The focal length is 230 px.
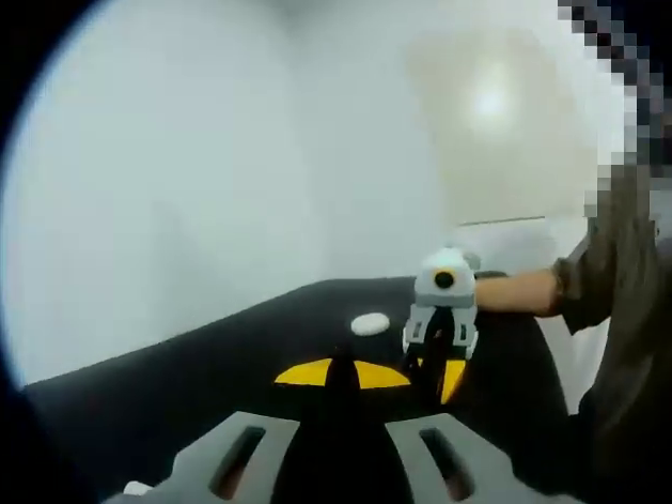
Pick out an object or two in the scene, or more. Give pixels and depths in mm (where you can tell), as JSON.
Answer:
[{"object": "sleeve", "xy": [608, 272]}, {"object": "black table", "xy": [186, 390], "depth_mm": 218}]

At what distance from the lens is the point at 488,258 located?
0.580 metres

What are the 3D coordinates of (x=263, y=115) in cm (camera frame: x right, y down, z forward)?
(-26.9, -50.2, 68.9)

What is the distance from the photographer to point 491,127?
1.622 feet

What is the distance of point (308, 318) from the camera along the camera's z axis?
0.479m

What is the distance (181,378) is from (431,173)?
0.790m

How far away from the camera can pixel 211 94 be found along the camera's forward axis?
510 millimetres

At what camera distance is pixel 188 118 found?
465 mm

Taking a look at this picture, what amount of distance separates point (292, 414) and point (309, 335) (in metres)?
0.339

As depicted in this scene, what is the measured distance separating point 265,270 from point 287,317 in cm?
24.7

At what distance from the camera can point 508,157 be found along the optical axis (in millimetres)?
490

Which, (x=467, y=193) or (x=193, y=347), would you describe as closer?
(x=193, y=347)

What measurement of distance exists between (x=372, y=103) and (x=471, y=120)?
0.350m

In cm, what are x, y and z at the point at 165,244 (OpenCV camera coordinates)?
(-42.2, -2.2, 44.1)

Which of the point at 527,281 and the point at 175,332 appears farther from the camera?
the point at 175,332

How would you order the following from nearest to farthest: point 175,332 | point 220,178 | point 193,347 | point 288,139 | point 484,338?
point 484,338, point 193,347, point 175,332, point 220,178, point 288,139

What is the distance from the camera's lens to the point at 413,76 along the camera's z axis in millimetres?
576

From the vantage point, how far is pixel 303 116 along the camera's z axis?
0.822 metres
